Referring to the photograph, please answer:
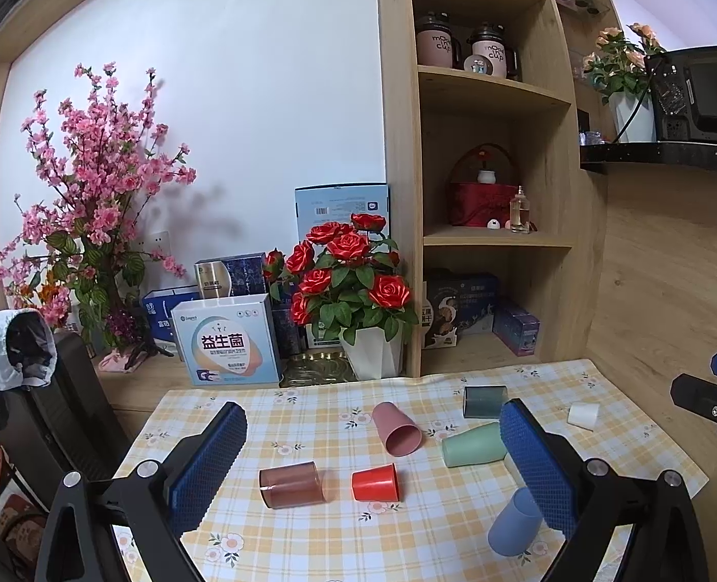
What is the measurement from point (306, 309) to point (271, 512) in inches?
16.24

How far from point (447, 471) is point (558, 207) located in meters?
0.706

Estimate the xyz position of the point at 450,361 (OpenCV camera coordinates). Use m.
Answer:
(0.269, 0.205, 0.875)

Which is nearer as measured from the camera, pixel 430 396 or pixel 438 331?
pixel 430 396

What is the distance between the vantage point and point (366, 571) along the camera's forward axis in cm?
29.8

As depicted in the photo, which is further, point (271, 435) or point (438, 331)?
point (438, 331)

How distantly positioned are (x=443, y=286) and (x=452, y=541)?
0.694 metres

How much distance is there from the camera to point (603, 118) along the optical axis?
607 millimetres

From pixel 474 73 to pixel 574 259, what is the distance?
52.1 centimetres

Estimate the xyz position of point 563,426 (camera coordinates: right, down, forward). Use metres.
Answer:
(0.437, 0.284, 0.523)

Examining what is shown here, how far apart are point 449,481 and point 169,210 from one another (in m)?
1.137

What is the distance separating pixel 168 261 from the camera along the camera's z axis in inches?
34.42

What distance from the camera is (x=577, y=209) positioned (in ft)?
2.087

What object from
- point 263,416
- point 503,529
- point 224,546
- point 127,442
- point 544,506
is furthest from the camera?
point 127,442

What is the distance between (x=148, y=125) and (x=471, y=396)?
130.1cm

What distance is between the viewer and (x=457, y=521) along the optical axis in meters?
0.364

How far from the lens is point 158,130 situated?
2.735ft

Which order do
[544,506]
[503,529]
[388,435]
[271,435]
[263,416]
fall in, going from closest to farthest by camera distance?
1. [544,506]
2. [503,529]
3. [388,435]
4. [271,435]
5. [263,416]

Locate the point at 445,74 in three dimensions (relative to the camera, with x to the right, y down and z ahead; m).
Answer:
(0.175, -0.462, 0.533)

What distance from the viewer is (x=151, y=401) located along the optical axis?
28.87 inches

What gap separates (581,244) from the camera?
66.3 centimetres

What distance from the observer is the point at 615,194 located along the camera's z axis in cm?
59.3

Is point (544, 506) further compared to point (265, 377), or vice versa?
point (265, 377)
